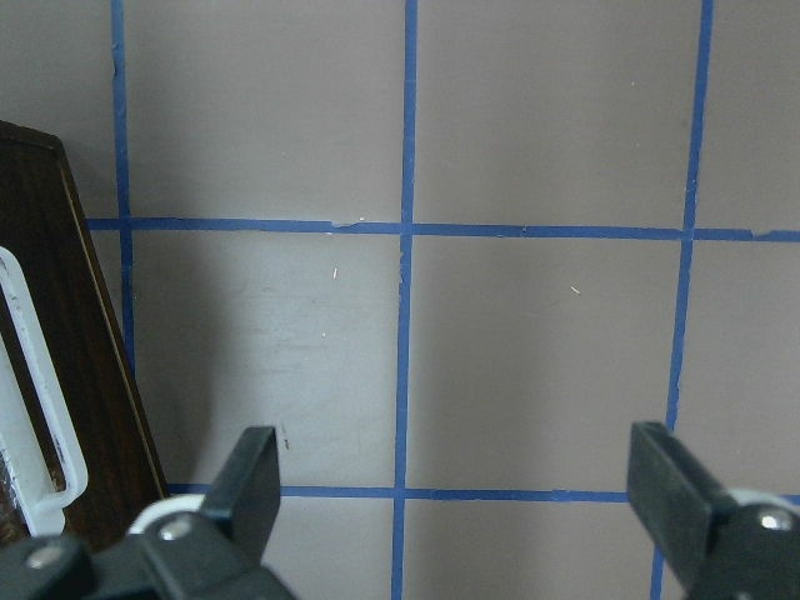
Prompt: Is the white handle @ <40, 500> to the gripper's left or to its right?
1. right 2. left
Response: 2

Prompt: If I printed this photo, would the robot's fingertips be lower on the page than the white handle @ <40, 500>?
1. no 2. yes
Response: 1

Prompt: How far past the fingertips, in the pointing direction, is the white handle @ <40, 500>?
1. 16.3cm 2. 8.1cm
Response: 1

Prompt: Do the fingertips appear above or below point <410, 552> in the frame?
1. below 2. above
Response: 2

